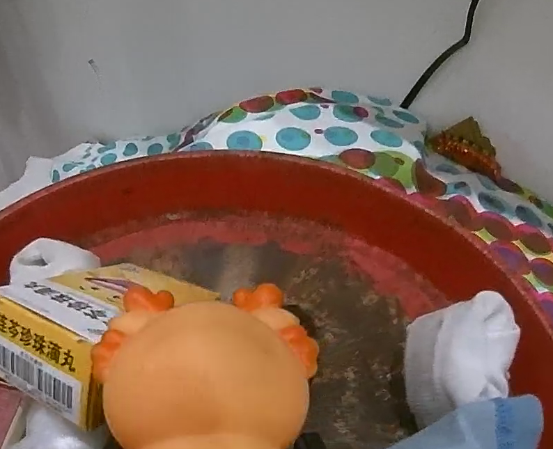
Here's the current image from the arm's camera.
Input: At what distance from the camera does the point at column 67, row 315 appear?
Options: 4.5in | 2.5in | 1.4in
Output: 4.5in
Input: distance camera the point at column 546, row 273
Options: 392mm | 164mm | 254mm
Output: 254mm
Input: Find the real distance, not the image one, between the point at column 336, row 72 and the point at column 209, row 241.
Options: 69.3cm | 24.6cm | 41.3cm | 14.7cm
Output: 24.6cm
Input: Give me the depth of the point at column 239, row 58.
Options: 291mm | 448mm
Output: 448mm
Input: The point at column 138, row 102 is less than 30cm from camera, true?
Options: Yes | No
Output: No
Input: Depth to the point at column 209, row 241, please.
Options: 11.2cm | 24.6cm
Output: 24.6cm
